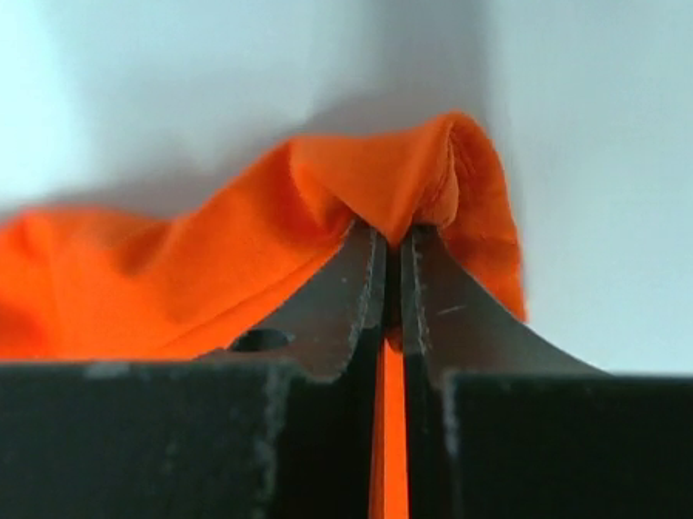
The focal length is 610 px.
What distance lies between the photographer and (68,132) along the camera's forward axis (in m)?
0.191

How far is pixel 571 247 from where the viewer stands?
16.7 centimetres

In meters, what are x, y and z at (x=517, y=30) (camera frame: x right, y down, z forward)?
(0.045, -0.061, 0.155)

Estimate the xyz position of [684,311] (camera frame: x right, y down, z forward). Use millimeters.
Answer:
(96, 15, 165)

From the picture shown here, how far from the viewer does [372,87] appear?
0.167m

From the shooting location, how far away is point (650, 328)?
0.168 meters

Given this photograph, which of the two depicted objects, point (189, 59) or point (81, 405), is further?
point (189, 59)

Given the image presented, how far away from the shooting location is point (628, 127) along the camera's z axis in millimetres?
155

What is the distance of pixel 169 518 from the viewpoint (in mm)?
37

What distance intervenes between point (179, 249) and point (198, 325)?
0.086ft

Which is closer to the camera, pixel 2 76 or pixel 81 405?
pixel 81 405

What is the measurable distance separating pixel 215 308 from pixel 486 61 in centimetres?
11.5

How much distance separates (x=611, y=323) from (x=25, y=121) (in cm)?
19.0

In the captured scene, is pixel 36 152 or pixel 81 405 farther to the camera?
pixel 36 152

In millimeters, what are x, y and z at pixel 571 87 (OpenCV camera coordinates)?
(60, -46, 156)

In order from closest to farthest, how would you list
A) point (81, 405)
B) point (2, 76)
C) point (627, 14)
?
point (81, 405) < point (627, 14) < point (2, 76)

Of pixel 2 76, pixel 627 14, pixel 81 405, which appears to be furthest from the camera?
pixel 2 76

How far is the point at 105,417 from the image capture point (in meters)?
0.039

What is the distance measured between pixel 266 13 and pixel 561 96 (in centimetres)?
8.5

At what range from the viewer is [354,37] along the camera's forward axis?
16.5 cm

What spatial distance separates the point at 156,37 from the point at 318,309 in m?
0.124

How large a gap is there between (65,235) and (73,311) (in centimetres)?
2.8

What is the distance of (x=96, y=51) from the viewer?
7.14 inches
